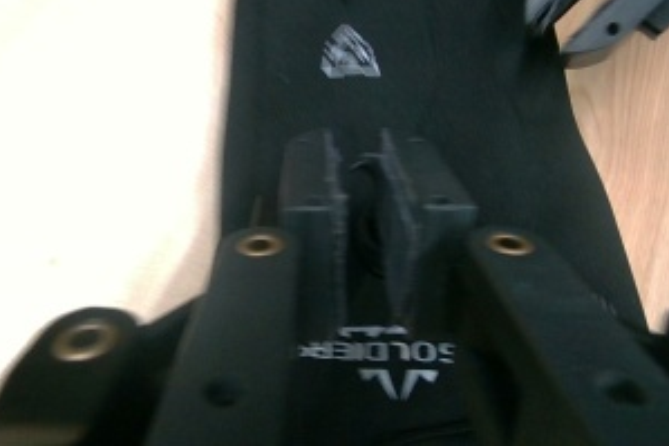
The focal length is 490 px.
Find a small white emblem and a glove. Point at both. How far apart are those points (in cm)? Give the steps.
Small white emblem: pixel (350, 52), depth ≈ 16.5 cm
Glove: pixel (406, 77), depth ≈ 16.3 cm
Difference across the image ≈ 2.1 cm
Depth difference = 16.5 - 16.3 = 0.2 cm
Total distance = sqrt(difference across the image^2 + depth difference^2) = sqrt(2.1^2 + 0.2^2) = 2.1 cm
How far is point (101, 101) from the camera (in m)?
0.151
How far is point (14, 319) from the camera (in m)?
0.123
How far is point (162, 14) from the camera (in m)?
0.168
